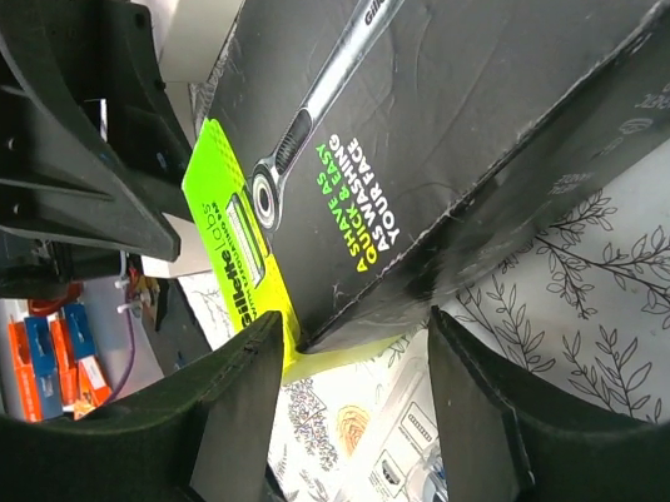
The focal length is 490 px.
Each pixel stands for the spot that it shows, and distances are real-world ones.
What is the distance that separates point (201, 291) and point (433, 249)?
0.979 feet

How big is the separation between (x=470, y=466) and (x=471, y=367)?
19mm

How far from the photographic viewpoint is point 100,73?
252mm

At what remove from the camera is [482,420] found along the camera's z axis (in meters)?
0.081

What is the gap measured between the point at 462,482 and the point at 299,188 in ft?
0.269

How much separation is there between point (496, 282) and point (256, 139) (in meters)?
0.087

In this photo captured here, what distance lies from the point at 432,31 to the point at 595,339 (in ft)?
0.298

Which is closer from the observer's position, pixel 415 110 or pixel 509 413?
pixel 509 413

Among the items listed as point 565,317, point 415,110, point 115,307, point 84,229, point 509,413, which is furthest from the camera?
point 115,307

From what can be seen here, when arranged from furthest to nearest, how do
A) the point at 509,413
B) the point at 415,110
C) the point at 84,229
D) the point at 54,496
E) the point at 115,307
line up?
the point at 115,307, the point at 84,229, the point at 415,110, the point at 509,413, the point at 54,496

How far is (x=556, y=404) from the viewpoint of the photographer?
0.250ft

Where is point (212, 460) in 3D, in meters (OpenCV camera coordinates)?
(-0.020, 0.033, 0.079)

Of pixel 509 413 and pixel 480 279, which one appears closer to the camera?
pixel 509 413

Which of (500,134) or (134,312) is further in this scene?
(134,312)

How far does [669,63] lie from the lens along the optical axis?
71mm

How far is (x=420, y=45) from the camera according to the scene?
9.3 cm

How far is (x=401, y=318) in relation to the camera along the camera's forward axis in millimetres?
154

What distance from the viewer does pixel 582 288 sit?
0.423ft

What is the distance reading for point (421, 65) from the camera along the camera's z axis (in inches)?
3.67

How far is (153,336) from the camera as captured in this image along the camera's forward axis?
521 millimetres

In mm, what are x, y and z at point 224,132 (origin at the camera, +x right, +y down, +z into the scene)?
(-38, -41, 171)

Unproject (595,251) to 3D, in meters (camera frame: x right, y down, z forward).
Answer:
(0.068, 0.000, 0.125)

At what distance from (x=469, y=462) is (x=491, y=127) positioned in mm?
62
